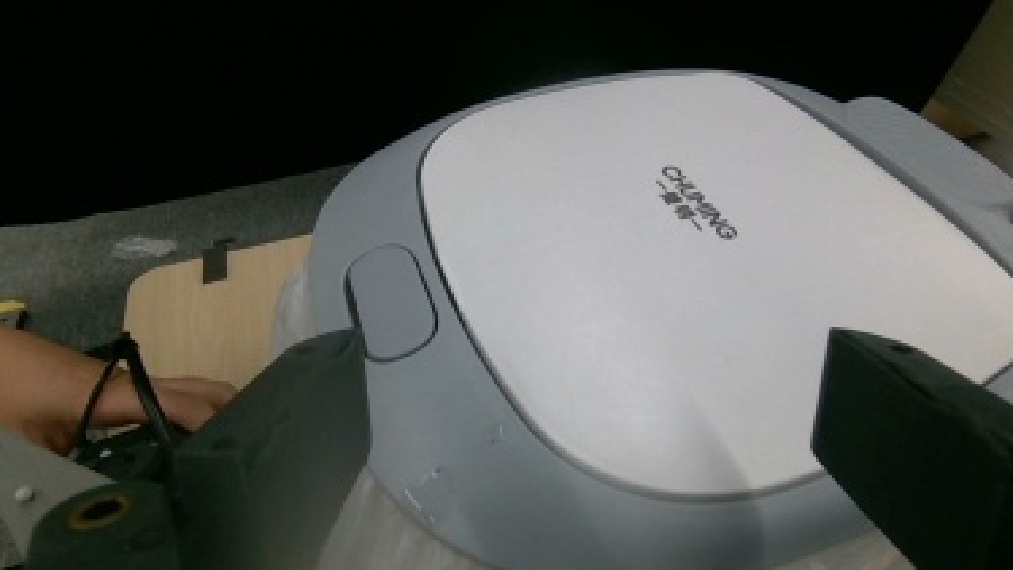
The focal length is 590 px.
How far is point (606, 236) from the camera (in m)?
0.172
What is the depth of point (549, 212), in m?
0.179
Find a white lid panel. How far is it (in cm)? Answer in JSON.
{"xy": [722, 285], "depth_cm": 15.9}
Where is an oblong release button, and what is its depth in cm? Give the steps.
Pixel: (390, 298)
Edge pixels: (352, 319), (426, 287)
Size in the image = √((426 - 352)² + (319 - 287)²) = 81 px
Real size ≈ 2.2 cm
Distance = focal length × real size / size in the image = 590 × 2.2 / 81 = 16.0 cm
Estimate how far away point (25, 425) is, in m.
0.283
